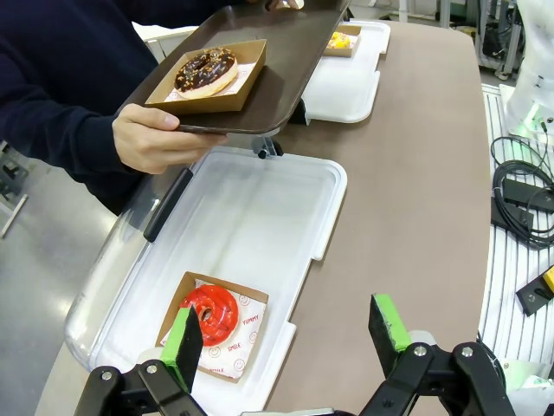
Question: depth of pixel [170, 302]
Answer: 475 mm

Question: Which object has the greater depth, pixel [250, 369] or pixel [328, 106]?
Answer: Pixel [328, 106]

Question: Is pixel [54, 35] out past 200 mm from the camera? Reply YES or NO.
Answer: YES

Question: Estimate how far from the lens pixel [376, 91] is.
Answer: 644 mm

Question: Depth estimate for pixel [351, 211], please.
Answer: 500 mm

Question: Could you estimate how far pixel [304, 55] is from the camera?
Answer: 398 mm

